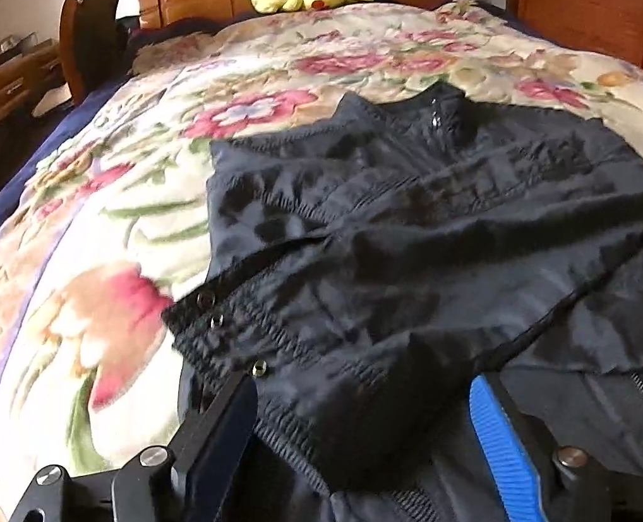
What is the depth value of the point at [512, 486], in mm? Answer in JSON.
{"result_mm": 66}
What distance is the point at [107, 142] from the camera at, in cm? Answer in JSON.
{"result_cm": 58.2}
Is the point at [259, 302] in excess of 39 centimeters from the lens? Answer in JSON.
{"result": false}
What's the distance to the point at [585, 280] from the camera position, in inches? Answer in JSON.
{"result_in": 8.3}
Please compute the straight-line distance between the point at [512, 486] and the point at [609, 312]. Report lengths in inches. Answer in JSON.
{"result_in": 7.4}
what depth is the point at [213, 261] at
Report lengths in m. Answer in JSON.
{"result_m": 0.255}
